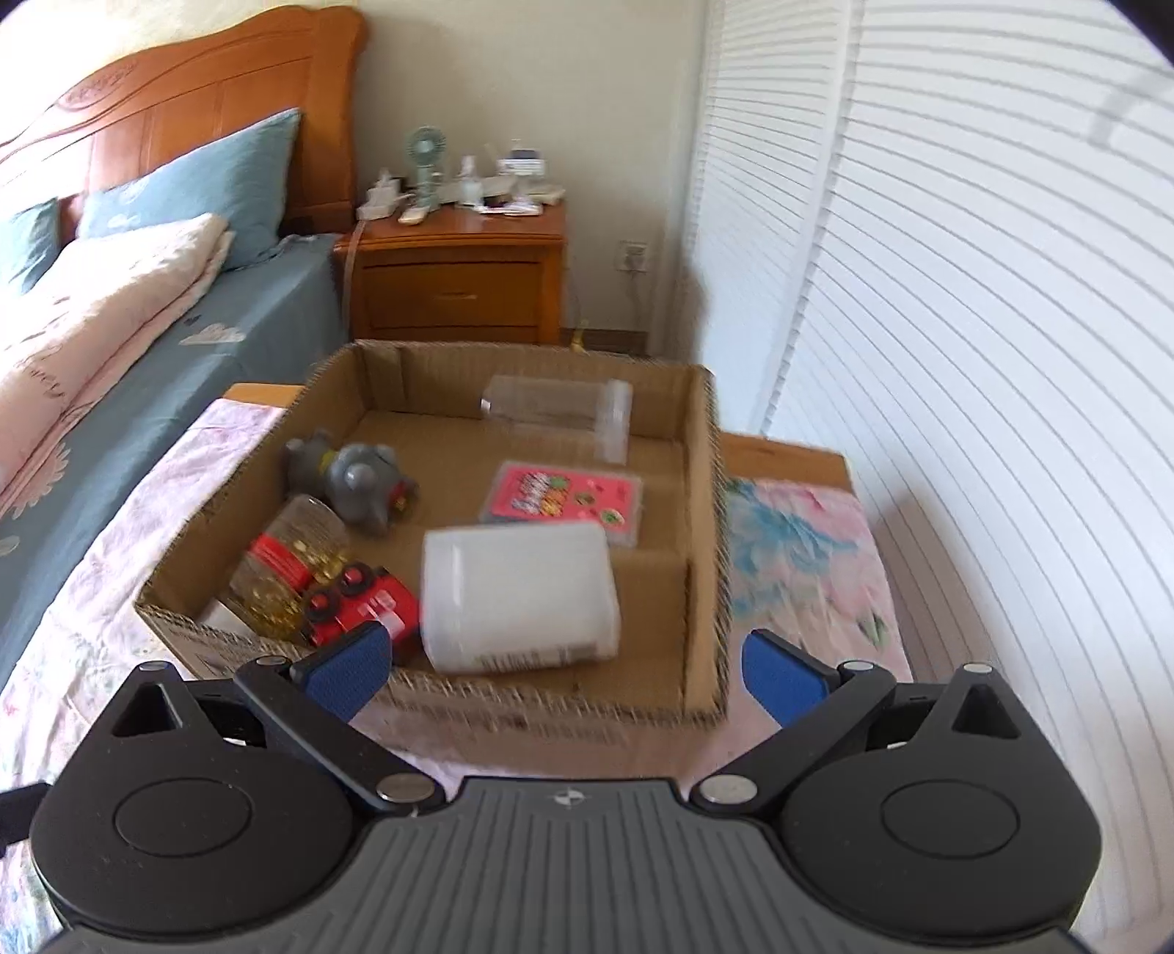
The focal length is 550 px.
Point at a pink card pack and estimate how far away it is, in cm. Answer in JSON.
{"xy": [565, 500], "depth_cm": 31.7}
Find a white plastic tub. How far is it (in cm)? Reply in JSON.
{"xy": [517, 599], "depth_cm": 22.6}
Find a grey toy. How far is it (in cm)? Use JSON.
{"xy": [360, 481], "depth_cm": 28.2}
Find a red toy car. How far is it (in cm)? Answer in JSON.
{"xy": [360, 599], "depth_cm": 23.9}
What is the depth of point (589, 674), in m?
0.247
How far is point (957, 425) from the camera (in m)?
0.364
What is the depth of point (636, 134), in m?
1.159
